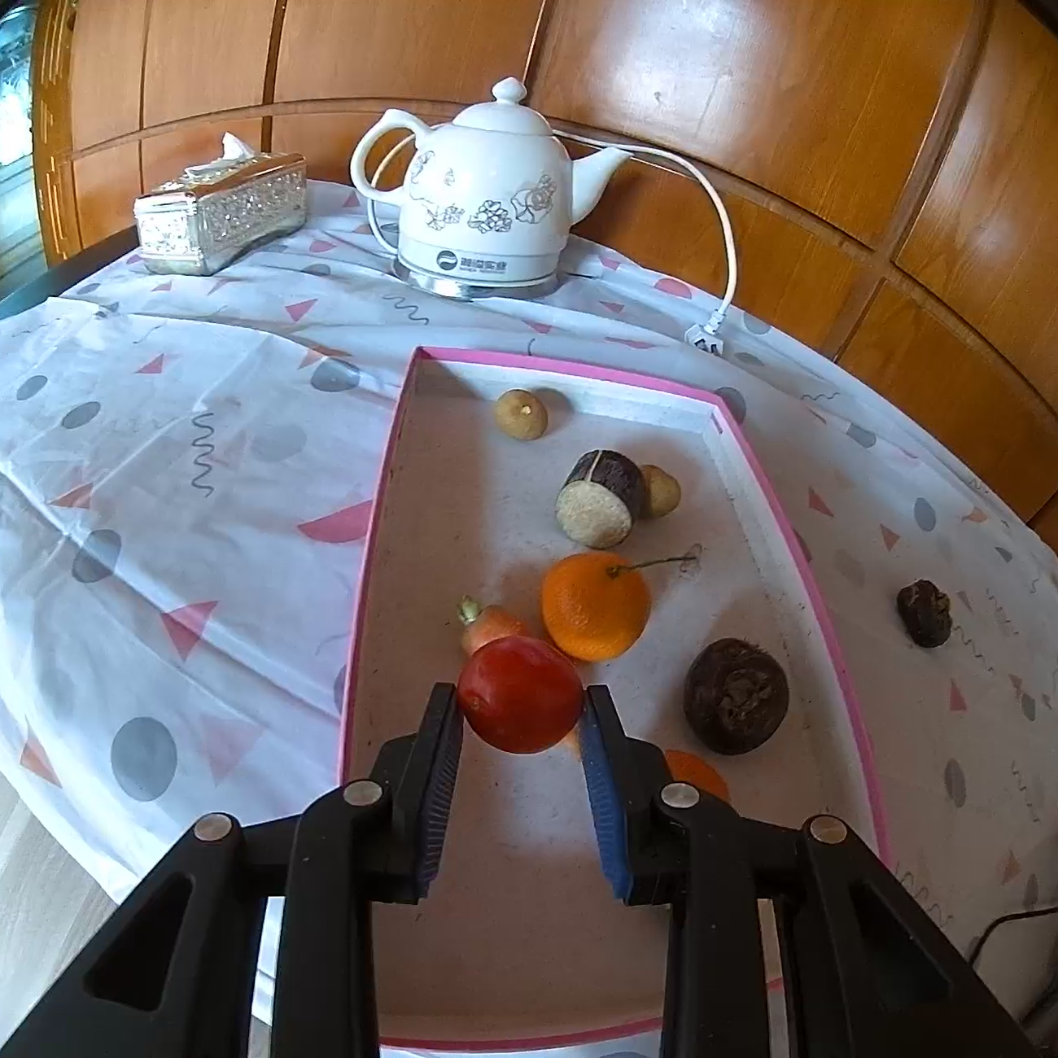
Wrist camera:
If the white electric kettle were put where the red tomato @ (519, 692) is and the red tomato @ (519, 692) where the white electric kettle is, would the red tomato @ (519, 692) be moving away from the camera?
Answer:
yes
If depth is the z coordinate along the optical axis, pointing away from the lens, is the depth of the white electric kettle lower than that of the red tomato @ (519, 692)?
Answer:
no
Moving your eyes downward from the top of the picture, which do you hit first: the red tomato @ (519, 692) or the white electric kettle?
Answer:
the white electric kettle
